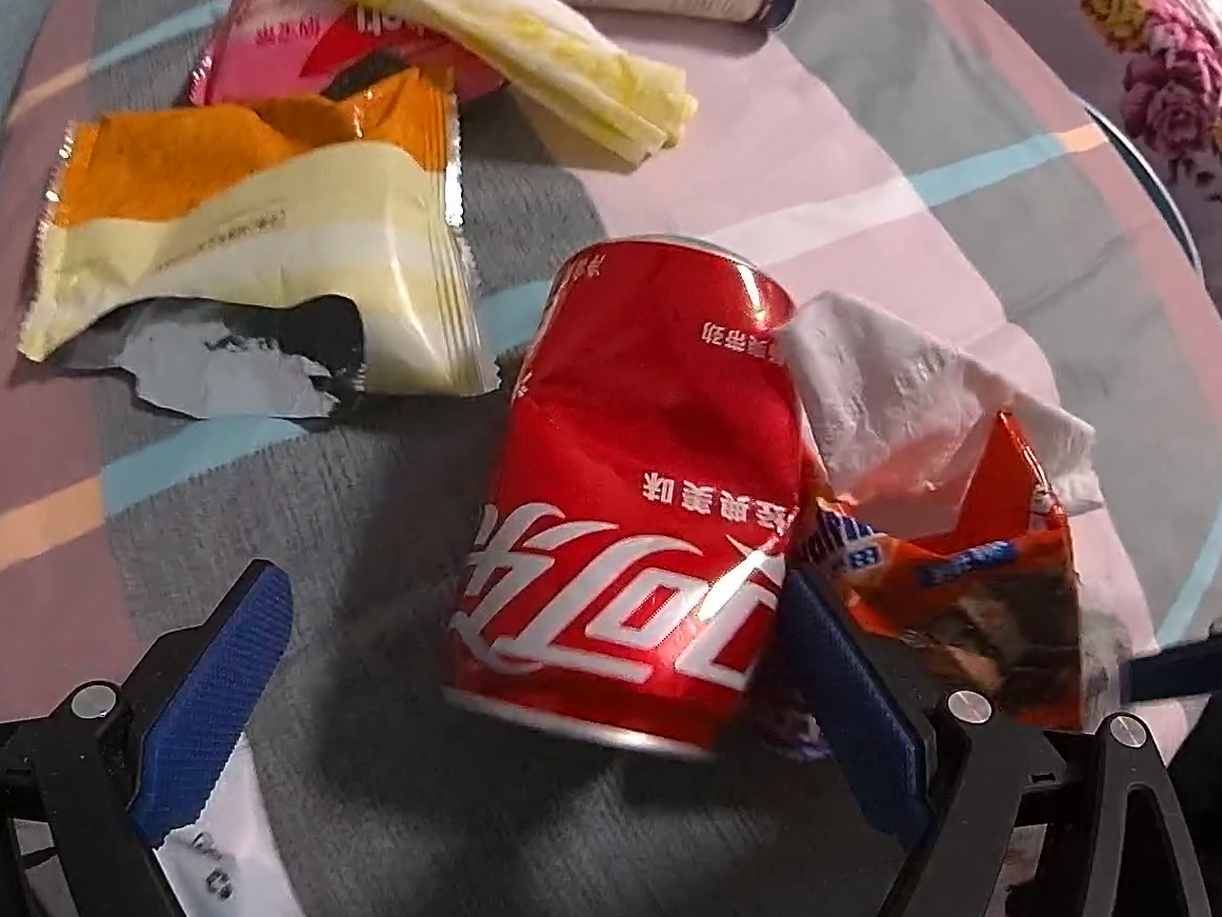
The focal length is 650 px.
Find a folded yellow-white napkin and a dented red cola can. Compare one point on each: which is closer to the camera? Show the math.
Folded yellow-white napkin: pixel (515, 20), depth: about 17.3 cm
Dented red cola can: pixel (640, 513), depth: about 10.3 cm
Comparison: 10.3 < 17.3
Closer: dented red cola can
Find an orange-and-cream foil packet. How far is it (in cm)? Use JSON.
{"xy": [253, 239], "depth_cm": 14.5}
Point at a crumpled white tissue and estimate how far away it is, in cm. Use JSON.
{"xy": [894, 387], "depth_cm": 10.9}
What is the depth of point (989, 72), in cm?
26.2
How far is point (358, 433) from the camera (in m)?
0.15
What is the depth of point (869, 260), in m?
0.19
